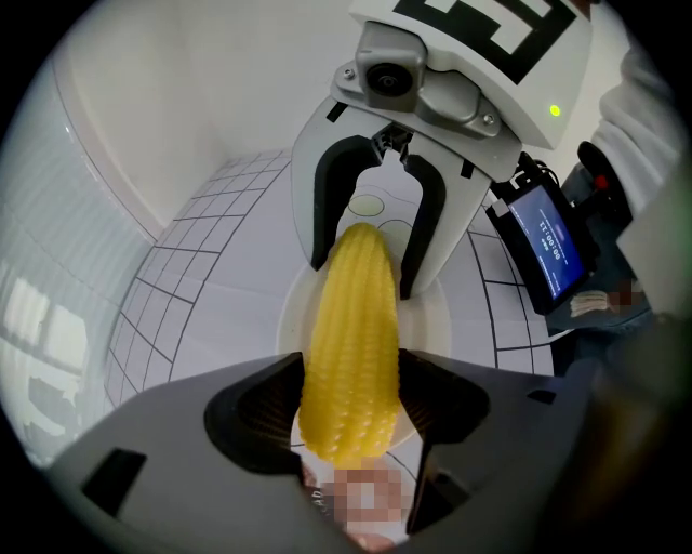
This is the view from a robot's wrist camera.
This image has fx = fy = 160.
How far into the scene is the plate at (288, 316), counting from the camera? [centimeters] A rough figure will do.
Answer: 11
what is distance of the corn cob at (347, 346) to the camera
[centimeters] A rough figure will do.
Answer: 7
From the spot at (480, 171), how far is the corn cob at (347, 346)? [centimeters] A rough figure will do.
Answer: 11
